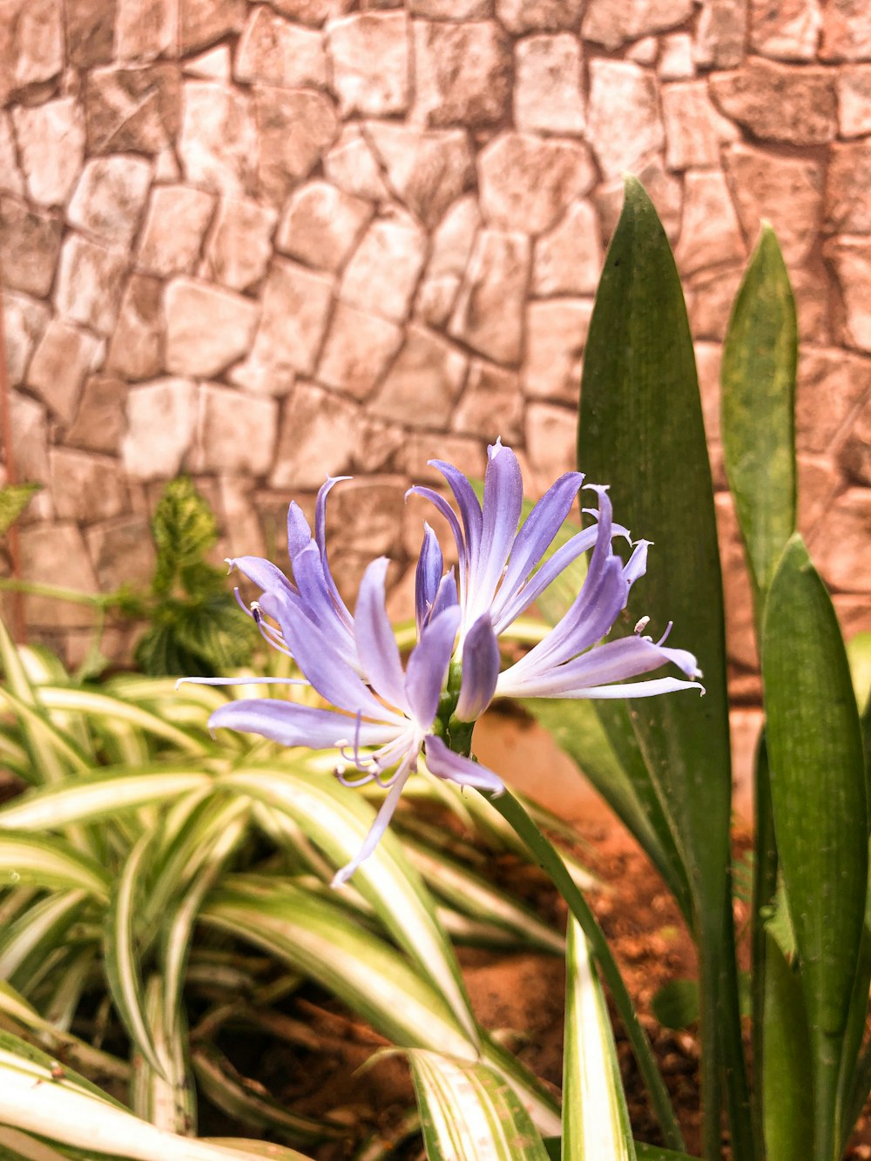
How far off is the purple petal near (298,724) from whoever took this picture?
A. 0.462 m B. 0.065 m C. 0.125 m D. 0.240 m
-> D. 0.240 m
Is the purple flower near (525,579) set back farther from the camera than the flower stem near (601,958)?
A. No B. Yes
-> A. No
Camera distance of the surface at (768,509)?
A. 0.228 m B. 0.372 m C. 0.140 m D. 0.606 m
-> B. 0.372 m
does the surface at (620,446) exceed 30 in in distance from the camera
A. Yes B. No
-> B. No
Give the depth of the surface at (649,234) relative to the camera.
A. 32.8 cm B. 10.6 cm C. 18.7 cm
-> A. 32.8 cm
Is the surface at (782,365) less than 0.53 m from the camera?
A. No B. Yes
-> B. Yes
